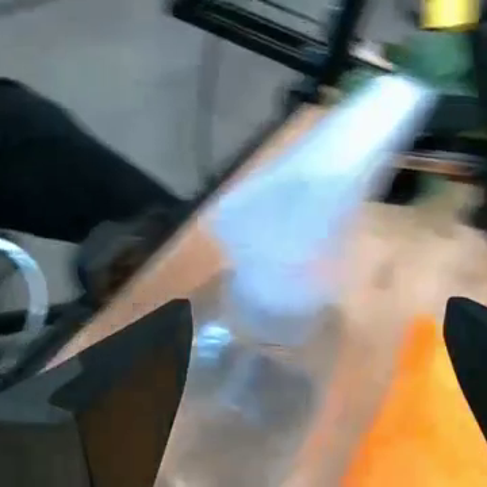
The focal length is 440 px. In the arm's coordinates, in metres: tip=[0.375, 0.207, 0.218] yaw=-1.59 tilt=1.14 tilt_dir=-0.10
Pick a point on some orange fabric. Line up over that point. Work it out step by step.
Orange fabric: pixel (421, 448)
Where the gripper would land: below the picture
Offset right in the picture ≈ 0.126 m
Offset up in the picture ≈ 0.047 m
Picture right, in the arm's axes = (cos(yaw), sin(yaw)) = (cos(-1.59), sin(-1.59)) = (-0.019, -1.000)
Picture up, in the arm's axes = (-sin(yaw), cos(yaw)) = (1.000, -0.019)
Move = offset right × picture right + offset up × picture up = 0.126 × (-0.019, -1.000) + 0.047 × (1.000, -0.019) = (0.045, -0.127) m
Goal = tip + move = (0.375, 0.207) + (0.045, -0.127) = (0.420, 0.080) m
Distance to move = √(0.045² + (-0.127)²) = 0.135 m
Lined up to begin with (within 0.02 m)? 0.135 ≥ 0.02, so no
